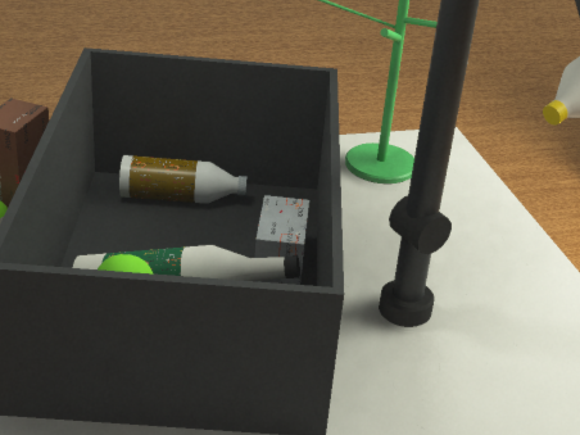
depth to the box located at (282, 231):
149 cm
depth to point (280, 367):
119 cm
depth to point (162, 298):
114 cm
